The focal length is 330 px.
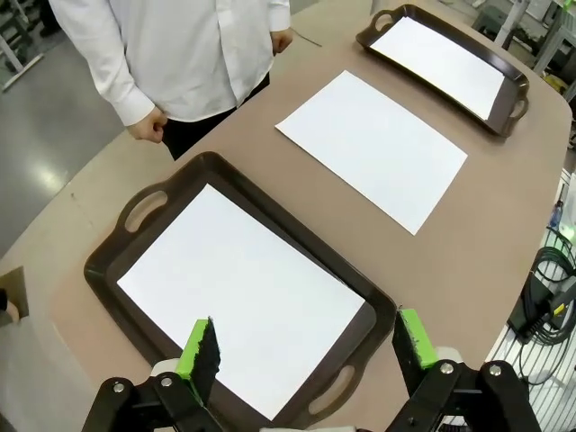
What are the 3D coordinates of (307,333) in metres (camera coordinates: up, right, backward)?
(-0.155, 0.028, -0.428)

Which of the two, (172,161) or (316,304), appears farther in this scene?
(172,161)

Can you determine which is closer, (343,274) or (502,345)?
(343,274)

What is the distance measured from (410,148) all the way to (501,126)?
0.814 ft

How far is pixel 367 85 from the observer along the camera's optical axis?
598 mm

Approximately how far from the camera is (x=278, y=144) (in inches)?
21.36

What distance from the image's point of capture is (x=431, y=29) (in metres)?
0.682

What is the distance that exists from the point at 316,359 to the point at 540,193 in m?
0.544

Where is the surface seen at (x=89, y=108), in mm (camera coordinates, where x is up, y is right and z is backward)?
(704, -1245, -1711)

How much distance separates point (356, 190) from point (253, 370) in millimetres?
314

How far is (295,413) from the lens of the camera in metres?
0.386

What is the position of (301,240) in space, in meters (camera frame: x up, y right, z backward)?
(-0.030, 0.022, -0.467)

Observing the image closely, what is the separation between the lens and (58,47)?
6.579ft

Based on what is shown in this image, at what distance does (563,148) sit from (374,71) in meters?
0.508

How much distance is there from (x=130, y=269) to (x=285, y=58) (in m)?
1.797

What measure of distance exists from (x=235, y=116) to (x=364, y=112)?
238mm

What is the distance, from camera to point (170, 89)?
618 millimetres

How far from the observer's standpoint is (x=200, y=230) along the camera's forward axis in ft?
1.576

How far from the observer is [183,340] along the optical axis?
1.377 feet

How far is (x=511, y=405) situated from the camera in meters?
0.068

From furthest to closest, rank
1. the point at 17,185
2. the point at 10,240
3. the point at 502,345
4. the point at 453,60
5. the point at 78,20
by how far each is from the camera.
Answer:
the point at 17,185 > the point at 10,240 > the point at 453,60 > the point at 502,345 > the point at 78,20

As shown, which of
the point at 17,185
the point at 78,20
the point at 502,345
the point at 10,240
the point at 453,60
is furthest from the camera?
the point at 17,185

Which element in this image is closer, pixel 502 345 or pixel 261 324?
pixel 261 324
